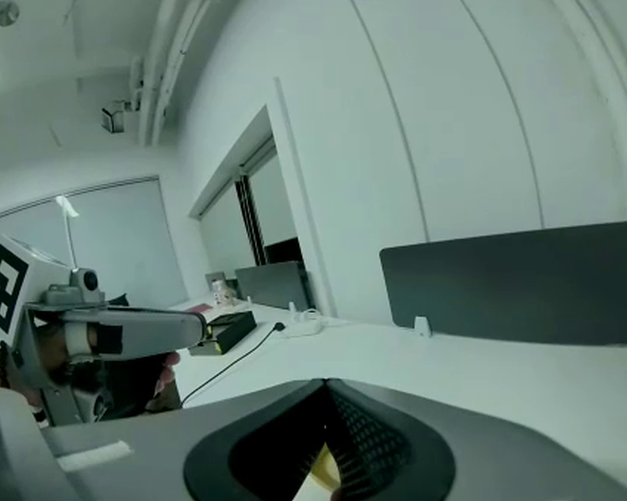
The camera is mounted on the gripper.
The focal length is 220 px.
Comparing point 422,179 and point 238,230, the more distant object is point 238,230.
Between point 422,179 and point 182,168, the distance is 9.4 feet.
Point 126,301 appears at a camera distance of 4.8 feet.
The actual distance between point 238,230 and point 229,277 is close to 2.2 feet.
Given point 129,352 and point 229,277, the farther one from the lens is point 229,277.
